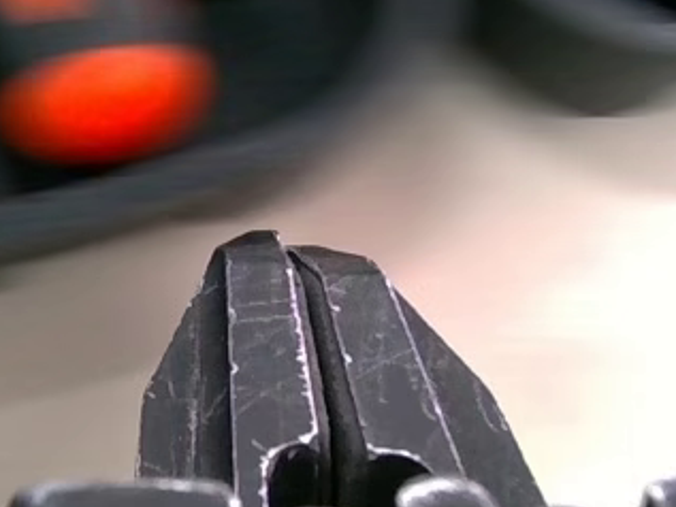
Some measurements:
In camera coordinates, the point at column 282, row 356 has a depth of 71 millimeters.
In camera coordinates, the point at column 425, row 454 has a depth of 65 millimeters.
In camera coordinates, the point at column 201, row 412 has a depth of 68 millimeters.
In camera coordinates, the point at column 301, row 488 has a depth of 66 millimeters.
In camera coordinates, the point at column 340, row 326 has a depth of 76 millimeters.
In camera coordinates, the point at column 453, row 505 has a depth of 54 millimeters.
